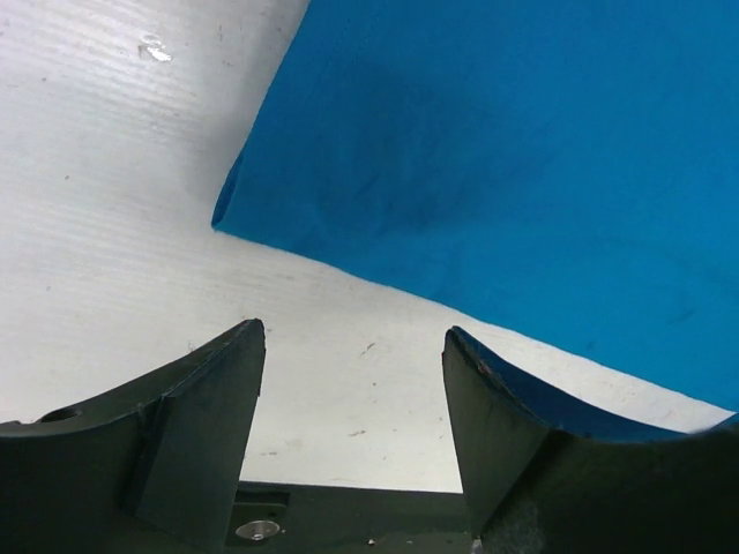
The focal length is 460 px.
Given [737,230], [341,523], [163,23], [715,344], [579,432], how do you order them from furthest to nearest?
[341,523], [715,344], [737,230], [163,23], [579,432]

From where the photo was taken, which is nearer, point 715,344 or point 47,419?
point 47,419

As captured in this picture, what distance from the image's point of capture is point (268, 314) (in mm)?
201

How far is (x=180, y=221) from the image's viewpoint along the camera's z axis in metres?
0.165

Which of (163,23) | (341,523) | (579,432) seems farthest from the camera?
(341,523)

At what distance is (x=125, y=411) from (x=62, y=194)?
0.366 feet

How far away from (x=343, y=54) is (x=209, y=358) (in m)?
0.095

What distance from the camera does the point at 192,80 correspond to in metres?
0.135

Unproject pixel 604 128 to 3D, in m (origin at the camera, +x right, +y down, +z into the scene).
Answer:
(0.086, -0.056, 0.164)

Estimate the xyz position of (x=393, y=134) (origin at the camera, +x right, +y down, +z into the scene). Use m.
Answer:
(0.009, -0.050, 0.153)

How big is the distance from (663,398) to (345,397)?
0.219 meters

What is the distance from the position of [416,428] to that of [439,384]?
4.4 centimetres

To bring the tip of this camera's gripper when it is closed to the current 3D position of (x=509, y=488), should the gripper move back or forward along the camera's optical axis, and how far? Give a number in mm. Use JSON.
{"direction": "back", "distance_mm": 72}

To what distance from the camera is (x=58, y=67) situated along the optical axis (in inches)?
5.03

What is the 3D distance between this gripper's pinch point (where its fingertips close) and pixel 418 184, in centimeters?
6.1

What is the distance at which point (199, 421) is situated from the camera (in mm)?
95

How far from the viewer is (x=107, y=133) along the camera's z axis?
0.463ft

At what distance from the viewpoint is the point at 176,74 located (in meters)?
0.133

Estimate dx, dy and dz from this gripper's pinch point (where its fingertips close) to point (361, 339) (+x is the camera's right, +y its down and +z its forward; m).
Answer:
(0.003, 0.011, 0.071)

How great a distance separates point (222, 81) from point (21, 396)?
181 millimetres

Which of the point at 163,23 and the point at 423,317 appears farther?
the point at 423,317

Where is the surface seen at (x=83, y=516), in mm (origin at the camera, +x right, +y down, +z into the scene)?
(-38, 32, 60)

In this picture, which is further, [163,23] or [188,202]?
[188,202]

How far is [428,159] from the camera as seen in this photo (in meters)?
0.161

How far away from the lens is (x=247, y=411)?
13.1 cm

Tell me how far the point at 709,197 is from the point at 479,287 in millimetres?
104

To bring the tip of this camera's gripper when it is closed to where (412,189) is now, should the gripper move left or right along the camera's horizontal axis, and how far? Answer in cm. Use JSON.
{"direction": "right", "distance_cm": 2.2}
